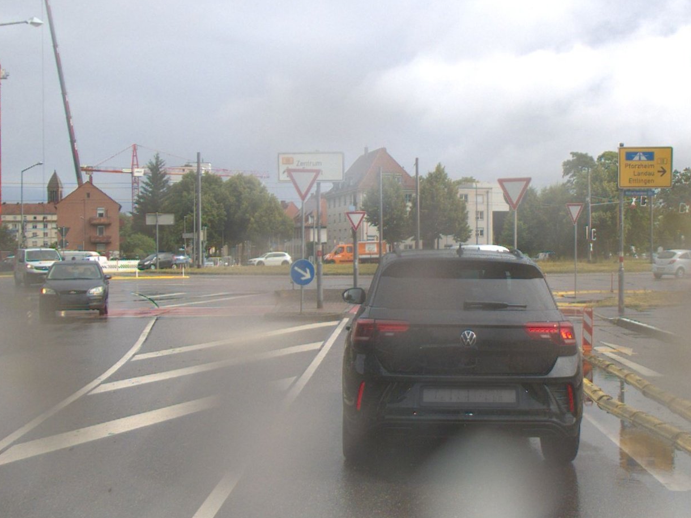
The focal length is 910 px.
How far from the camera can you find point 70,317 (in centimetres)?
2571

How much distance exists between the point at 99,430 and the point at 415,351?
139 inches

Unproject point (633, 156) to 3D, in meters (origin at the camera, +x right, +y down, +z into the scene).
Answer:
(8.03, -2.73, 24.96)

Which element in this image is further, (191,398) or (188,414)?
(191,398)

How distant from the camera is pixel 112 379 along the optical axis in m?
12.1

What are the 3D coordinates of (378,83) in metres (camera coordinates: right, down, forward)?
(0.92, -4.63, 25.32)

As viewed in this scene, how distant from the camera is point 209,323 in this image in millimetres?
21269

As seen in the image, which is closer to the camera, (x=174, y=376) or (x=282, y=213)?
(x=174, y=376)

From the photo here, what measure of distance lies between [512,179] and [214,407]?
43.6 feet

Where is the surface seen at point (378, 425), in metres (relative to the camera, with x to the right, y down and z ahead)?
(0.22, 1.08, 6.22)

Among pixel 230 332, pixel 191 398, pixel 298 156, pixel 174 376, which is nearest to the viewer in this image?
pixel 191 398

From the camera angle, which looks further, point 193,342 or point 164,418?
point 193,342

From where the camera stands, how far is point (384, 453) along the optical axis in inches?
244

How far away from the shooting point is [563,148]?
25.3m

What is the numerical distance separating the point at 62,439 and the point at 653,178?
2047cm

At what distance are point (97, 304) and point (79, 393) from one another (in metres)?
16.0

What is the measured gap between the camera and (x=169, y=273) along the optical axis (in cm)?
6061

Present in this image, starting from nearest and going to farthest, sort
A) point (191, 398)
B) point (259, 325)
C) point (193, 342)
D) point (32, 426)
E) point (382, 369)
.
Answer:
point (382, 369), point (32, 426), point (191, 398), point (193, 342), point (259, 325)

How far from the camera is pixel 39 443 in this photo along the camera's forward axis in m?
7.89

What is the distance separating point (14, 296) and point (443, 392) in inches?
1325

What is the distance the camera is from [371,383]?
6.27 m

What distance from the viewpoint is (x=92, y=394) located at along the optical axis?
10.8 metres

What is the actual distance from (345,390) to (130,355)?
9.30m
